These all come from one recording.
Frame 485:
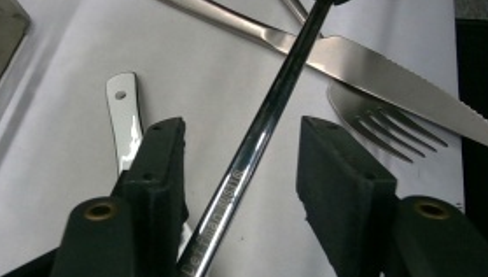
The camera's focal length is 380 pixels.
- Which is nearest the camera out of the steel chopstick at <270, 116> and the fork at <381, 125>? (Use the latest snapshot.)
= steel chopstick
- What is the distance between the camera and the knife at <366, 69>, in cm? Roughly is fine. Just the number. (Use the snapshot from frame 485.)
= 19
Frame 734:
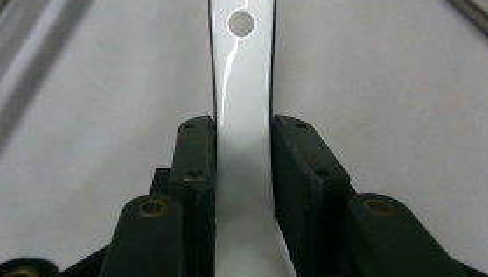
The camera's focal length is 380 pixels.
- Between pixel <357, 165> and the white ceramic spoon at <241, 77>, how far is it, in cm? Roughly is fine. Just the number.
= 6
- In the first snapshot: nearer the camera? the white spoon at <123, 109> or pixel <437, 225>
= pixel <437, 225>
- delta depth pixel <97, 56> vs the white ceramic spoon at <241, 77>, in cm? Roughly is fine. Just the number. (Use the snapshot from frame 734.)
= 4
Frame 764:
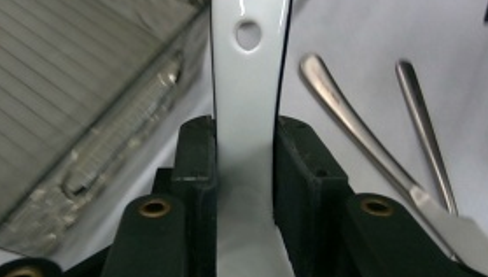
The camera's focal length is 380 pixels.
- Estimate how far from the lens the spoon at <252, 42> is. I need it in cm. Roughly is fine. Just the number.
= 8
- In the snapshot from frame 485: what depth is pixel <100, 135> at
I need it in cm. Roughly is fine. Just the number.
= 19
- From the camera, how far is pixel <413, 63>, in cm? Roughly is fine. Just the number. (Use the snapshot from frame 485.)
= 20
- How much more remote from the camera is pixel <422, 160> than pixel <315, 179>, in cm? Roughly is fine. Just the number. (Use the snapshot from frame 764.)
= 18
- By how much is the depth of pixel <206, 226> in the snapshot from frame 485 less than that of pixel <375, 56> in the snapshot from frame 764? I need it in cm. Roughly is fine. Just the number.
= 19
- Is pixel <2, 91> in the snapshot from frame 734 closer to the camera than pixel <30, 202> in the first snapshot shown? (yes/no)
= yes
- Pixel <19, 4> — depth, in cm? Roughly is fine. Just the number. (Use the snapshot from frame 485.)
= 23
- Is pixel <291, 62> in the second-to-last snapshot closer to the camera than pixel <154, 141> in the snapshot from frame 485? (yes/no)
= no
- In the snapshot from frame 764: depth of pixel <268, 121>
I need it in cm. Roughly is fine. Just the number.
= 8
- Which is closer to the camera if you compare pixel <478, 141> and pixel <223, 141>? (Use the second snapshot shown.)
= pixel <223, 141>
